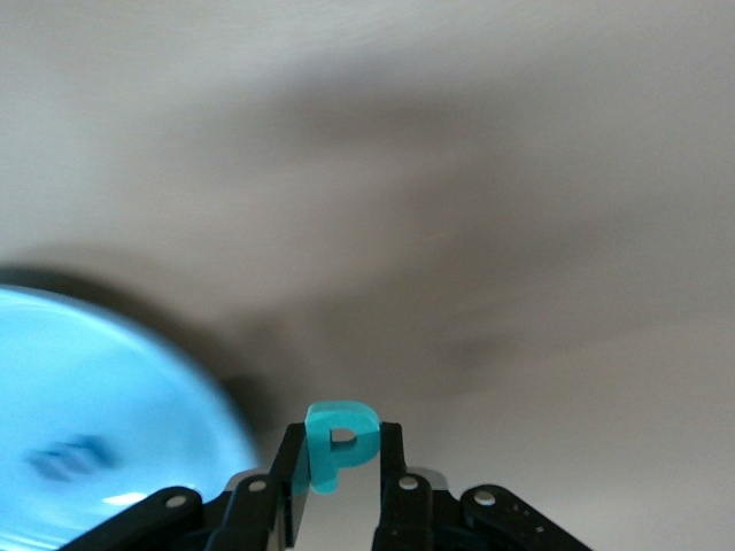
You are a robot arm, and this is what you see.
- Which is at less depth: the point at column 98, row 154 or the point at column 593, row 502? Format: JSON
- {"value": "point at column 98, row 154"}
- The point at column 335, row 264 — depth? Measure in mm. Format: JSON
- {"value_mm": 179}
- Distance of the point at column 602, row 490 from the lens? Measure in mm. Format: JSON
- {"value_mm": 233}
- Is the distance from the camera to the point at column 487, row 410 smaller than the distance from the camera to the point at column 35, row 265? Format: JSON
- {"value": false}
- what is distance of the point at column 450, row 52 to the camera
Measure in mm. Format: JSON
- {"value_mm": 146}
